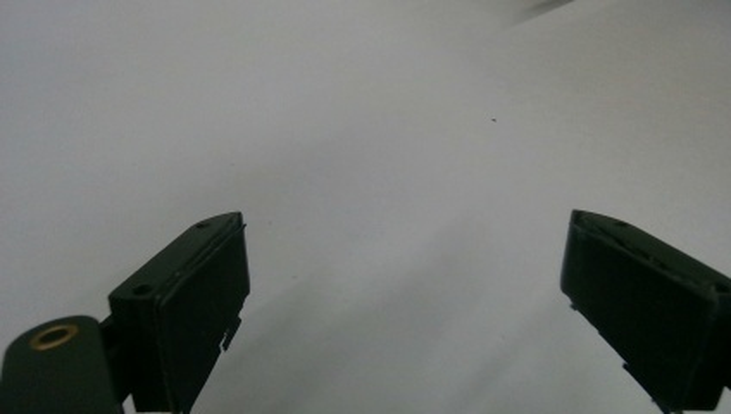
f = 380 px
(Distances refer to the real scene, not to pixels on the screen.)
From the point at 256,68 to the point at 454,299 it is 15.1cm.
The direct distance between the point at 588,226 and the point at 292,338 works out to 9.0cm.
The depth of the point at 588,226 is 8.2cm.
In this photo, of the point at 511,178 and the point at 292,338, the one closer to the camera is the point at 292,338.
The distance from the camera to the point at 331,313 is 12.5cm.
The additional distance from the camera to the point at 256,68, beyond the point at 454,299, is 6.4cm.
The real-world distance between the point at 331,313 and the point at 104,19 is approximately 21.2cm.
The image puts the point at 104,19 at a depth of 20.8cm.
